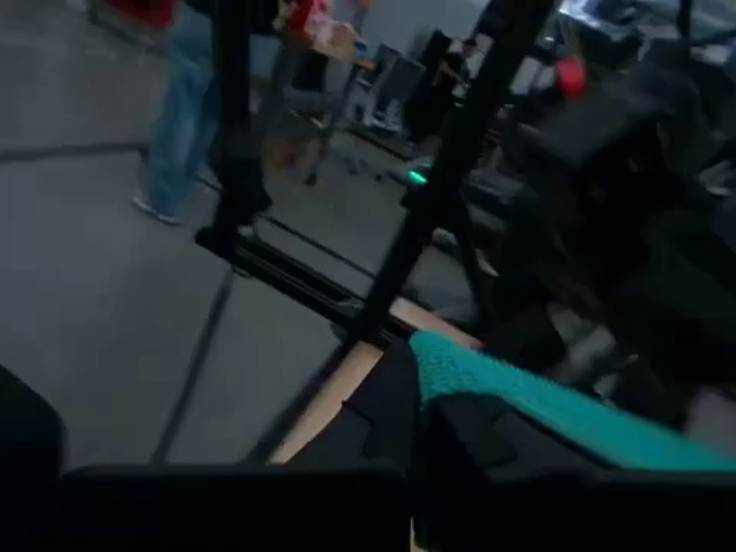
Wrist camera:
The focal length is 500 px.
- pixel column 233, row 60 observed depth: 0.58 m
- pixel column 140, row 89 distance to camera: 3.90 m
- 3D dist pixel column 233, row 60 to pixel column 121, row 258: 1.61 m
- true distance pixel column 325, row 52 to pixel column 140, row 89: 1.96 m
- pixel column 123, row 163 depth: 2.70 m
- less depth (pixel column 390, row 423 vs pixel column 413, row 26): Pixel column 390, row 423
